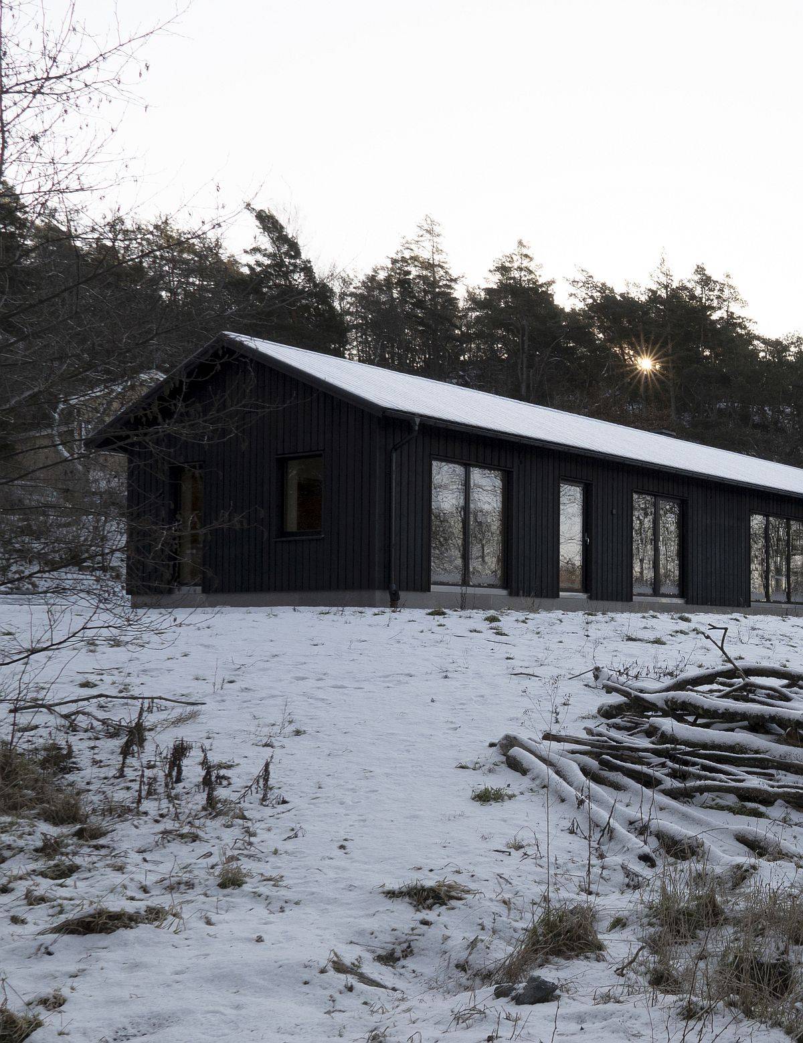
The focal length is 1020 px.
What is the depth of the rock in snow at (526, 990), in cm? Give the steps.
Endpoints: (493, 995), (558, 985)
Real span ≈ 23.5 cm
Span in pixels = √((558 - 493)² + (995 - 985)²) = 66 px
Distance from the camera = focal length · real span / span in pixels = 1020 · 23.5 / 66 = 363.2 cm
